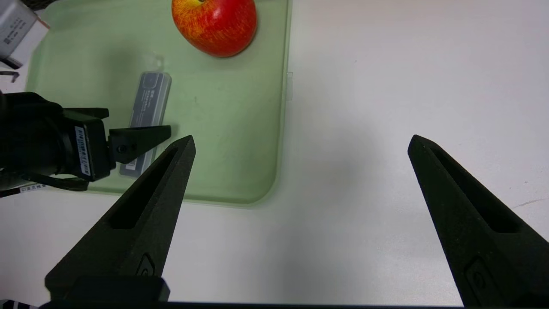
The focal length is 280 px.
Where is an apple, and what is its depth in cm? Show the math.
Location: (214, 24)
Opposite edges: (177, 28), (256, 28)
Apparent size = 256 - 177 = 79 px
Real size: about 7.6 cm
Distance from the camera = focal length * real size / apparent size = 280 * 7.6 / 79 = 26.9 cm
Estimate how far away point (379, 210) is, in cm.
24.3
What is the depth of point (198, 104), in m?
0.314
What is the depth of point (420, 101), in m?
0.249
